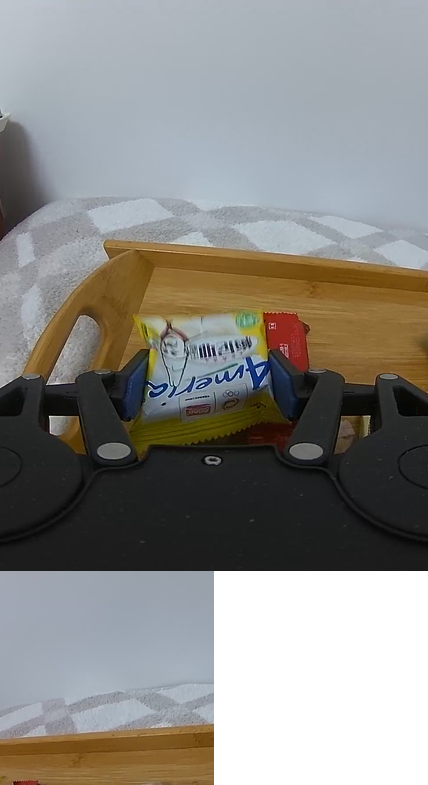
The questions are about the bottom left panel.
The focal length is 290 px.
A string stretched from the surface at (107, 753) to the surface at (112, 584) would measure 0.26 metres.
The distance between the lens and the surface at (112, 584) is 0.42 metres.
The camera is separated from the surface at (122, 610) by 0.44 metres.
